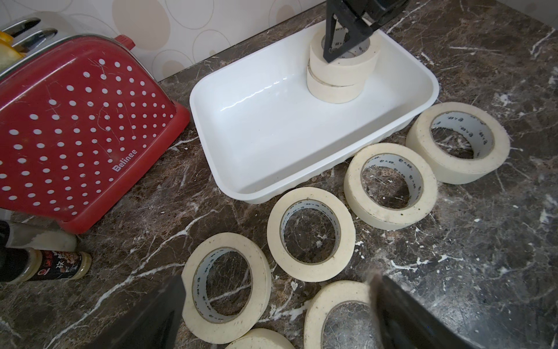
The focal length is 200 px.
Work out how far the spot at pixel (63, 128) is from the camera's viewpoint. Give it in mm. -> The camera is 249 mm from the spot at pixel (63, 128).
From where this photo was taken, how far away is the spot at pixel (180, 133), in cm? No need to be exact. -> 39 cm or so.
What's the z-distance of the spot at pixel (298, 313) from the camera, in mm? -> 254 mm from the camera.
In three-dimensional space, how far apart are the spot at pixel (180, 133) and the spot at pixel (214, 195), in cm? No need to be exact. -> That's roughly 14 cm.
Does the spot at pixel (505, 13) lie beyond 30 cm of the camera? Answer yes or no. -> yes
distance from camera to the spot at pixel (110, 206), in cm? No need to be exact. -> It's 34 cm away.
